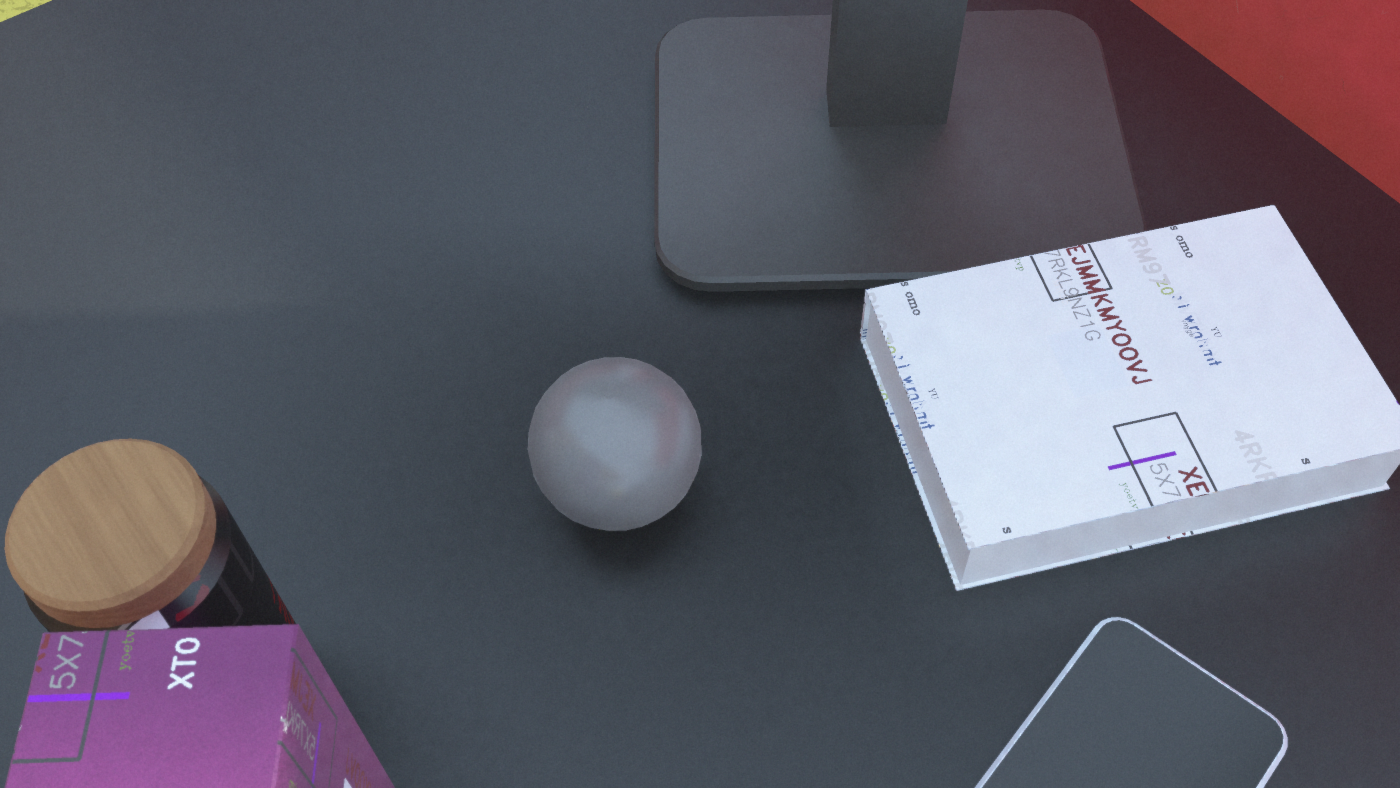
In this image, the depth of the surface at (x=145, y=477) is roughly 41.9 cm.
From the viewpoint of this photo, the book at (x=1126, y=394) is 55.8 cm away.
Between the monitor at (x=882, y=145) and the ball at (x=614, y=444), the lens is nearest to the ball.
From the lens, the surface at (x=917, y=527) is about 56.6 cm away.
